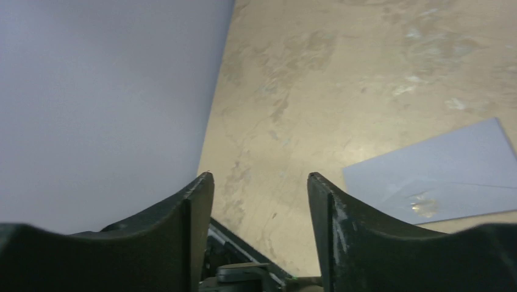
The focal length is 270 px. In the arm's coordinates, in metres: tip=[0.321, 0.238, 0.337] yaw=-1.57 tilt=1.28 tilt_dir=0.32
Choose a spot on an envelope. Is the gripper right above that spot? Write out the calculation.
Envelope: pixel (444, 179)
Where the gripper would land: (432, 220)
Gap right in the picture ≈ 0.024 m
Gap up in the picture ≈ 0.053 m
Picture right, in the arm's axes = (cos(yaw), sin(yaw)) = (cos(-1.57), sin(-1.57)) = (0.001, -1.000)
Picture up, in the arm's axes = (-sin(yaw), cos(yaw)) = (1.000, 0.001)
Move = gap right × picture right + gap up × picture up = 0.024 × (0.001, -1.000) + 0.053 × (1.000, 0.001) = (0.053, -0.024) m
Goal = tip + move = (0.321, 0.238) + (0.053, -0.024) = (0.374, 0.214) m
Distance to move = √(0.053² + (-0.024)²) = 0.058 m
Lined up (within 0.02 m)? 0.058 ≥ 0.02, so no
